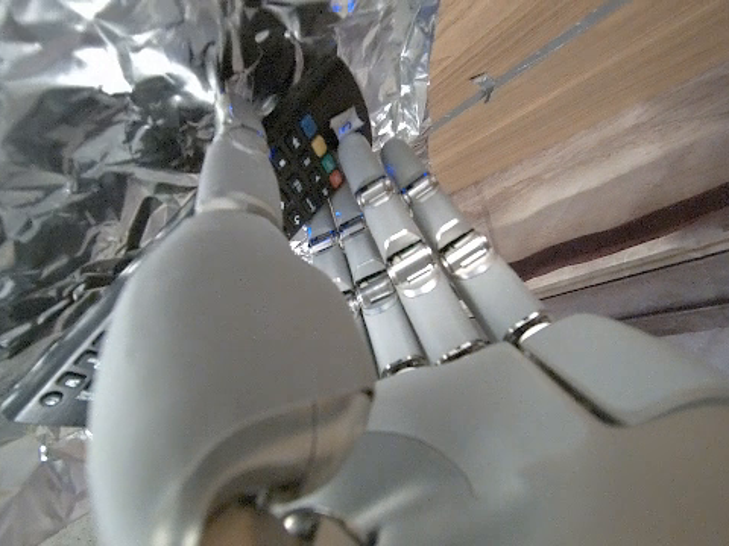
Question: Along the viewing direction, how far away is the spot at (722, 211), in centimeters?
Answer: 40.6 centimeters

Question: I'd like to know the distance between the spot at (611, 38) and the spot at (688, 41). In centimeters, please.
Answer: 11.0 centimeters

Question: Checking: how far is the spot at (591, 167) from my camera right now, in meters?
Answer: 0.504 meters

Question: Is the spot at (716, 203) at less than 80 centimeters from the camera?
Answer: Yep

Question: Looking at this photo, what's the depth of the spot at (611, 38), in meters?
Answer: 0.309 meters

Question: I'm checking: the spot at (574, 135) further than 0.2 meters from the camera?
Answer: Yep

